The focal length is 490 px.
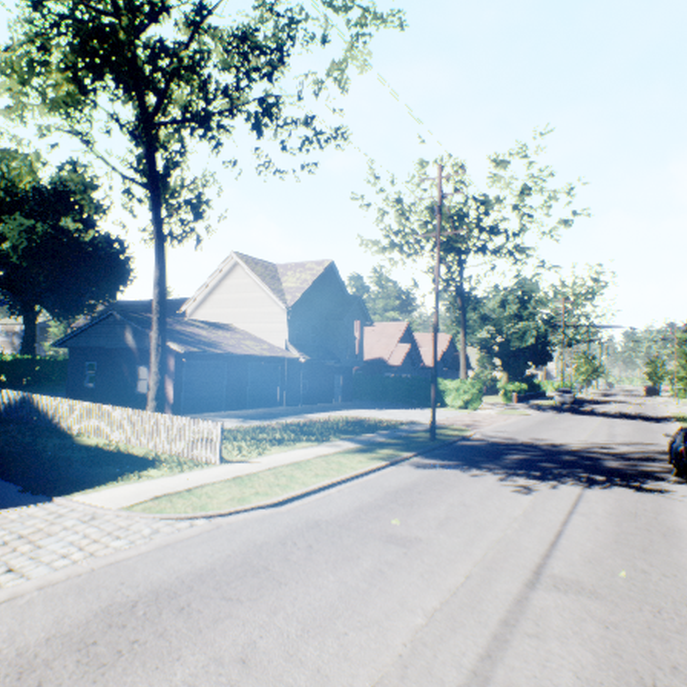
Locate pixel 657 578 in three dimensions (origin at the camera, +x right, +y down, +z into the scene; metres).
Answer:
(5.02, 3.81, 8.75)

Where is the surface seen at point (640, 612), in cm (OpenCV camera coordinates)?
(405, 372, 745)

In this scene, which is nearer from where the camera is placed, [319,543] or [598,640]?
[598,640]

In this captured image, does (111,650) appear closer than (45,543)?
Yes

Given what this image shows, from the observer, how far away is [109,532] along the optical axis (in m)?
8.37

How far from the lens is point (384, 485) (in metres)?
13.7

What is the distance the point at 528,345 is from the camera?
60184 millimetres

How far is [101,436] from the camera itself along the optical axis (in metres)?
17.2

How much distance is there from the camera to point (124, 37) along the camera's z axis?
550 inches

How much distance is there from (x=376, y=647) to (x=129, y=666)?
8.90 ft

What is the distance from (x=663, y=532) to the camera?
37.2 ft

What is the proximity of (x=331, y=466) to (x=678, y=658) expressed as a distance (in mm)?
9677

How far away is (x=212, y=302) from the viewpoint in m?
37.8

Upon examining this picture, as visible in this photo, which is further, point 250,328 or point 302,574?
point 250,328

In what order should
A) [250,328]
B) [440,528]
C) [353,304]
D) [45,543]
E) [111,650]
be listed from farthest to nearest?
[353,304] → [250,328] → [440,528] → [45,543] → [111,650]

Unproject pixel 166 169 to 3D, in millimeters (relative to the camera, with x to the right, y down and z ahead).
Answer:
(-8119, -7937, 21369)

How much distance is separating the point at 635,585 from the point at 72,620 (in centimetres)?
825

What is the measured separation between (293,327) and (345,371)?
8598 mm

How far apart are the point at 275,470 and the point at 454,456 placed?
784 centimetres

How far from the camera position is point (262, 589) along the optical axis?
6926 millimetres

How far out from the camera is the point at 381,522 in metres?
10.5

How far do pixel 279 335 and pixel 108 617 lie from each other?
29.0 meters

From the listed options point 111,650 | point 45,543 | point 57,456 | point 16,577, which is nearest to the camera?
point 111,650
